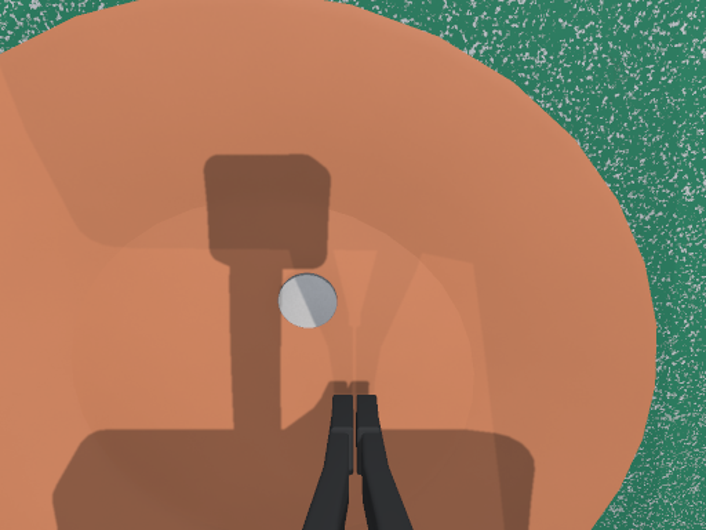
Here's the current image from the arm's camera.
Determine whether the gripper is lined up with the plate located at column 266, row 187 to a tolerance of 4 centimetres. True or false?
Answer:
false
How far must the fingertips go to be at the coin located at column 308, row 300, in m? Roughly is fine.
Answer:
The coin located at column 308, row 300 is 0.04 metres away.
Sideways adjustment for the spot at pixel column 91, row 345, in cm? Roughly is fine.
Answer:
My estimate is 9 centimetres left.
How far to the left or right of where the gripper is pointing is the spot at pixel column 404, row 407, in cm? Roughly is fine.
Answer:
2 centimetres right, roughly.
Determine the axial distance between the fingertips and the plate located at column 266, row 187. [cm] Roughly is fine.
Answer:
The plate located at column 266, row 187 is 1 centimetre ahead.
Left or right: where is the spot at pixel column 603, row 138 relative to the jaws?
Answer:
Right for the spot at pixel column 603, row 138.
